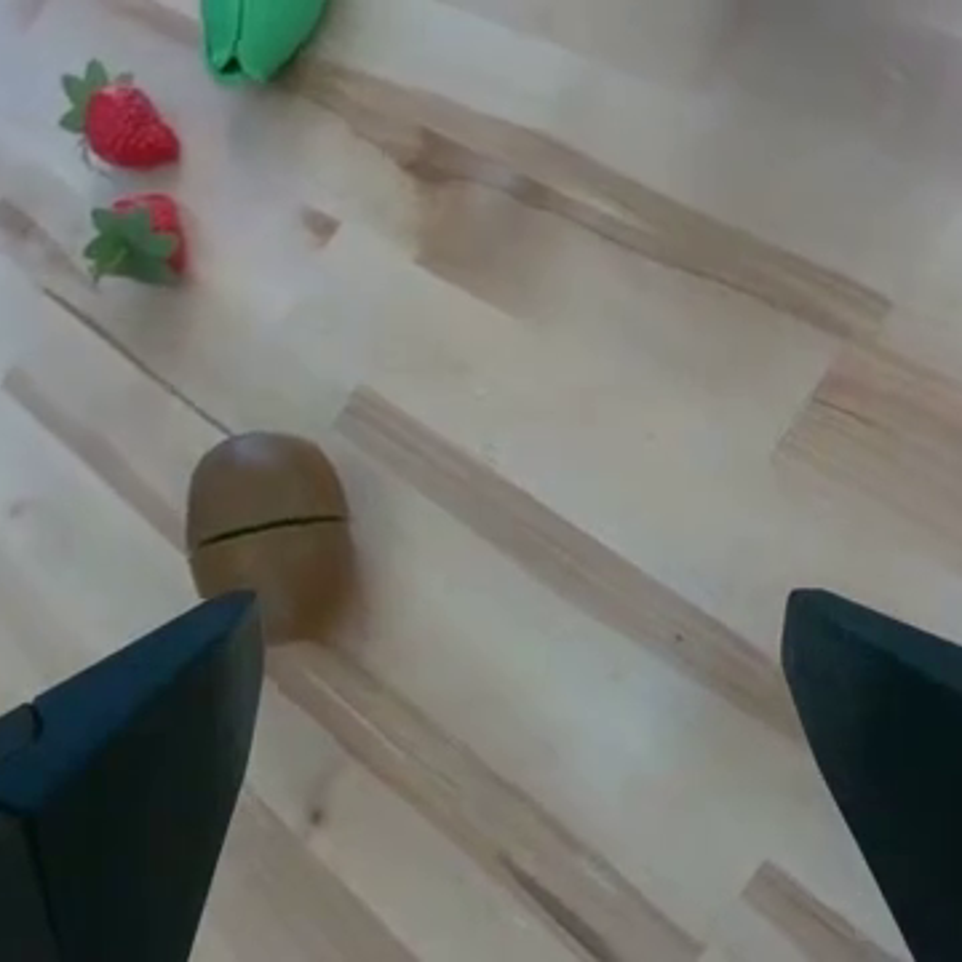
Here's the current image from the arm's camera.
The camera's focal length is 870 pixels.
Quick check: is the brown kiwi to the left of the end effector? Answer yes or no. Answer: Yes
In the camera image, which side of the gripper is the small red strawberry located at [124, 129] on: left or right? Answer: Left
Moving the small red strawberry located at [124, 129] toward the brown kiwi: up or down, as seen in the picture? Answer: Down
